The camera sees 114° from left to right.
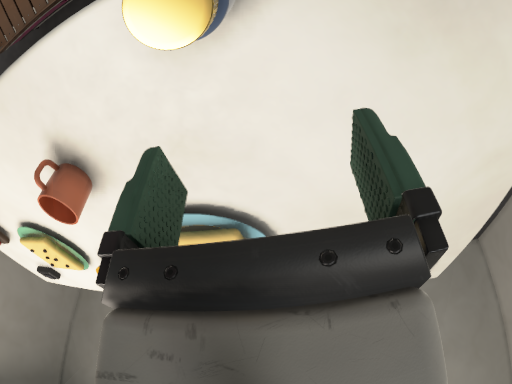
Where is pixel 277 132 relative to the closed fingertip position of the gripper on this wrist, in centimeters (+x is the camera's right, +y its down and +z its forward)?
(2.7, -6.0, 20.6)

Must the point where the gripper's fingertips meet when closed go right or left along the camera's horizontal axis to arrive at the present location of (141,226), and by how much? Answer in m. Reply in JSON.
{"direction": "left", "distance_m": 0.048}

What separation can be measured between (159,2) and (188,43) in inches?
1.45

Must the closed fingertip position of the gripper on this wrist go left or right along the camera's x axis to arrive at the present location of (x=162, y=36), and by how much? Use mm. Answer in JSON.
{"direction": "left", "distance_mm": 67}

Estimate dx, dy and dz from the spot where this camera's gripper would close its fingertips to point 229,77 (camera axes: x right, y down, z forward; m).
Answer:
(-0.032, -0.112, 0.145)

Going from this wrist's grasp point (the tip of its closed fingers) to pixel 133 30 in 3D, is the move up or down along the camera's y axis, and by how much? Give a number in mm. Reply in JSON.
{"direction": "up", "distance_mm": 94}

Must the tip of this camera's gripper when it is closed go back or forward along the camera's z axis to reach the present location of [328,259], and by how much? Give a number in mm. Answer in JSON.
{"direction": "back", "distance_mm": 69}

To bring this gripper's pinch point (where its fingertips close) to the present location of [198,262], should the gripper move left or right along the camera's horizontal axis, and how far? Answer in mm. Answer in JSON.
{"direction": "left", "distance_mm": 18}

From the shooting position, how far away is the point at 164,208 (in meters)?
0.119

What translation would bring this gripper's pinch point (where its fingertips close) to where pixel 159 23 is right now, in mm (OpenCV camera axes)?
(-67, -95, 11)

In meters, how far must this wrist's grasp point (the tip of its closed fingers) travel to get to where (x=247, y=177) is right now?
0.276

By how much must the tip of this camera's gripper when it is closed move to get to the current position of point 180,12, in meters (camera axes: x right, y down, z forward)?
(-0.051, -0.098, 0.006)

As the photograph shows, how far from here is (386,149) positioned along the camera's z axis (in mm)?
87

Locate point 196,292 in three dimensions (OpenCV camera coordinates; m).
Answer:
(-0.016, 0.026, 0.063)

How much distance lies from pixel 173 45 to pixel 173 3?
0.031m

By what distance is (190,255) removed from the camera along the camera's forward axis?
70 millimetres

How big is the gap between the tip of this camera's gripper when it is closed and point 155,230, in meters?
0.063

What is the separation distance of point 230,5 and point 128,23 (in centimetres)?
8.3

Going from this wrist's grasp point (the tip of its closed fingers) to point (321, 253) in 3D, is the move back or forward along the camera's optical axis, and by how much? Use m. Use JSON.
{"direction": "back", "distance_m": 0.068}

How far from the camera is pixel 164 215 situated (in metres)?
0.119
